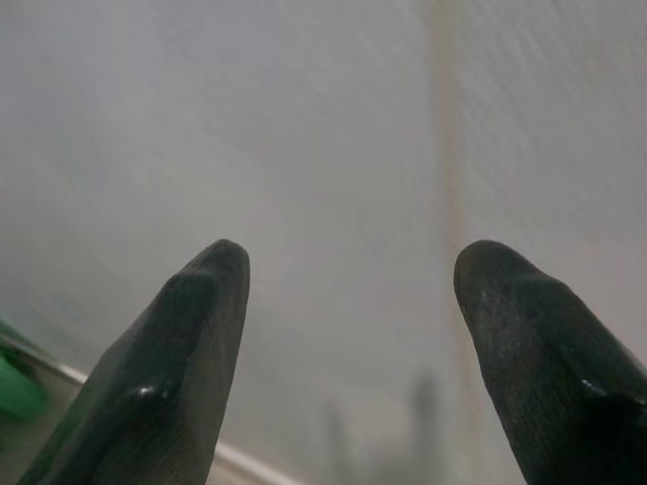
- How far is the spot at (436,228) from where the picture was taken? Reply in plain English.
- It's roughly 0.171 m from the lens.
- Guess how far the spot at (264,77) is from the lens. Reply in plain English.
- 0.159 m, roughly.
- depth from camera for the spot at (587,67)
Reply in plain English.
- The spot at (587,67) sits about 0.109 m away.
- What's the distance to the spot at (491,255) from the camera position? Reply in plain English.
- Depth: 0.092 m.
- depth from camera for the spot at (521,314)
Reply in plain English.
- Maybe 0.072 m.
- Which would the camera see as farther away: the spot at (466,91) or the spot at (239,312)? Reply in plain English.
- That would be the spot at (466,91).
